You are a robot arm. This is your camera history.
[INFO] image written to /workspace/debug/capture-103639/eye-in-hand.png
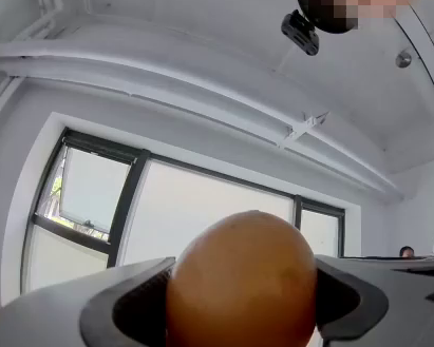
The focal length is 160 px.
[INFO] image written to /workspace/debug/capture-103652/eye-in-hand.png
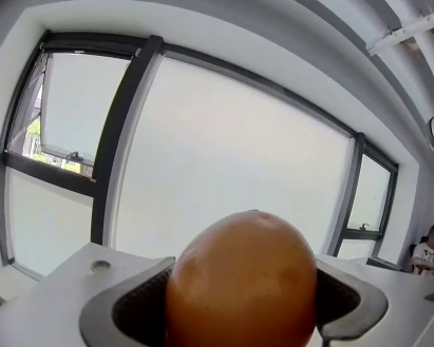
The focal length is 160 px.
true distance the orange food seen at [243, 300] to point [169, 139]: 0.88 m
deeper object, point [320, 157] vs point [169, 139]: point [320, 157]
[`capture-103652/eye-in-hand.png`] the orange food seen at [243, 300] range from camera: 0.05 m
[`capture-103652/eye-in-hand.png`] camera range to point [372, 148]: 1.04 m
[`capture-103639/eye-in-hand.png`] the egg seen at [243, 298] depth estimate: 0.06 m
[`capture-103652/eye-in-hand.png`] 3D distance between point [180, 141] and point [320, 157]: 0.98 m
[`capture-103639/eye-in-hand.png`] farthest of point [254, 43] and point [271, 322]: point [254, 43]
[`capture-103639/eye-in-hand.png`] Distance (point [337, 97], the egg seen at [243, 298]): 2.44 m
